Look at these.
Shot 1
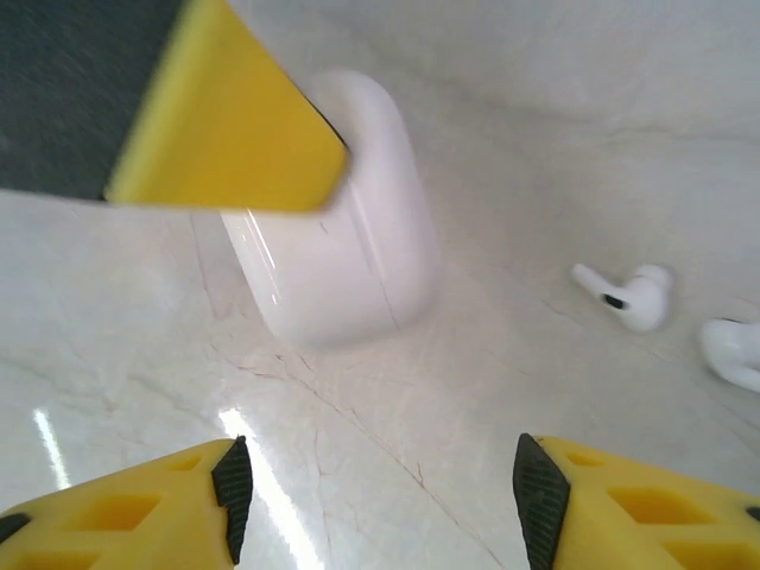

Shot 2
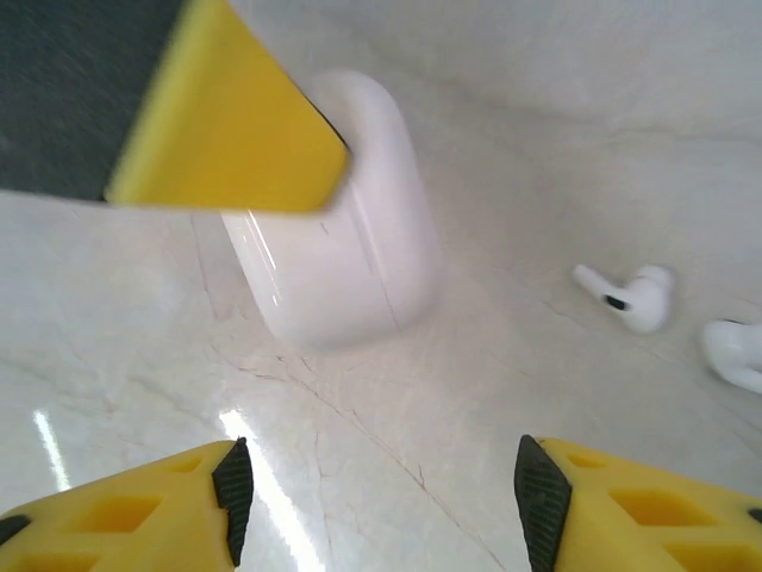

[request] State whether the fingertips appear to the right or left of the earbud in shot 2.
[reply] Left.
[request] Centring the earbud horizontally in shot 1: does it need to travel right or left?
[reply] Left.
